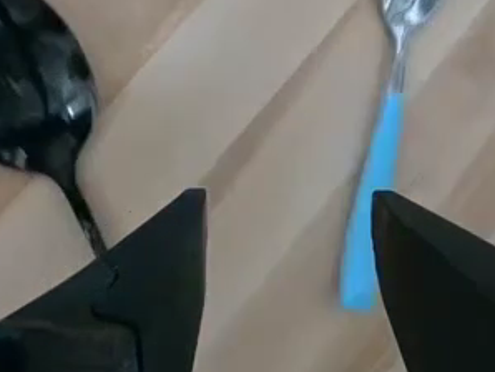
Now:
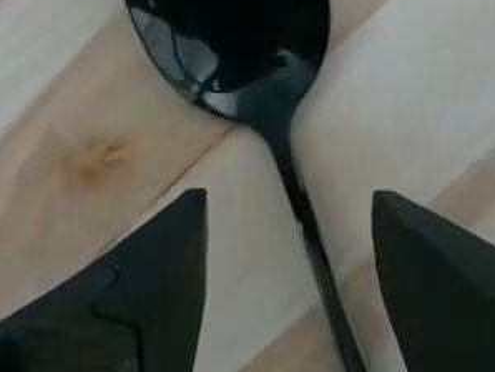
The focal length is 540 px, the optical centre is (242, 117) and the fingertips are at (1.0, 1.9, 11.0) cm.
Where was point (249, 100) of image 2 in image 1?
[41, 154]
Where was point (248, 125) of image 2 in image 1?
[42, 173]
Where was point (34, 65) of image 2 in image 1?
out of view
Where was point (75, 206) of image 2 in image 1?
out of view
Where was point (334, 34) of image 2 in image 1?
[99, 103]
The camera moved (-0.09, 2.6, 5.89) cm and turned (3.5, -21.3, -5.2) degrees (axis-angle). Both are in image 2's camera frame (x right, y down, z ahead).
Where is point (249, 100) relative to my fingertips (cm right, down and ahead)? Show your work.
Same point in image 1: (41, 154)
Lens distortion: small
Corrected for the turn = (41, 154) rotated by (-3.5, 21.3, 5.2) degrees = (246, 176)
Shift in y = 176 - 100 = 76 px
Pixels from centre = 176 - 117 = 59 px
Depth = (focal length * move down - pixels from centre * move ahead) / shift = (540 * 2.6 - 59 * 5.89) / 76 = (1404 - 347.51) / 76 = 1056.49 / 76 = 13.9 cm
Right of the camera = (x - centre x) * depth / focal length = (249 - 242) * 13.9 / 540 = 0.2 cm
Down from the camera = (y - centre y) * depth / focal length = (100 - 117) * 13.9 / 540 = -0.4 cm
From the fingertips = (right, down, depth) - fingertips = (0.2, -0.4, 13.9) - (1.0, 1.9, 11.0) = (-0.8, -2.3, 2.9) cm
Between the fingers? no
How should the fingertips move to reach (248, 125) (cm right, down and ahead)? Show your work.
Same point in image 1: (42, 173)
Lens distortion: small
Corrected for the turn = (42, 173) rotated by (-3.5, 21.3, 5.2) degrees = (245, 194)
Shift in y = 194 - 125 = 69 px
Pixels from centre = 194 - 117 = 77 px
Depth = (focal length * move down - pixels from centre * move ahead) / shift = (540 * 2.6 - 77 * 5.89) / 69 = (1404 - 453.53) / 69 = 950.47 / 69 = 13.8 cm
Right of the camera = (x - centre x) * depth / focal length = (248 - 242) * 13.8 / 540 = 0.2 cm
Down from the camera = (y - centre y) * depth / focal length = (125 - 117) * 13.8 / 540 = 0.2 cm
From the fingertips = (right, down, depth) - fingertips = (0.2, 0.2, 13.8) - (1.0, 1.9, 11.0) = (-0.8, -1.7, 2.8) cm
Between the fingers? no
